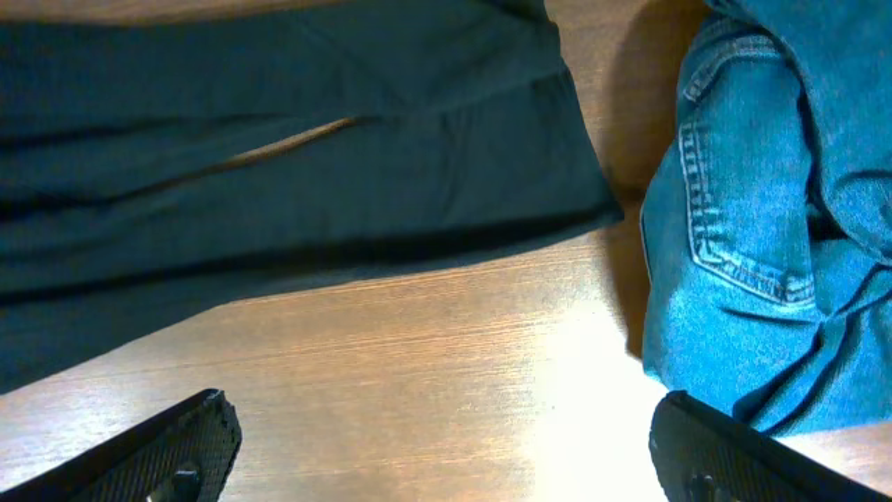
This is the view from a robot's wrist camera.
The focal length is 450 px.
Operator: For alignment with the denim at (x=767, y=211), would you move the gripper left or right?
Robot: right
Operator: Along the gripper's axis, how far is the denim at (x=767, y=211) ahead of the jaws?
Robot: 17.2cm
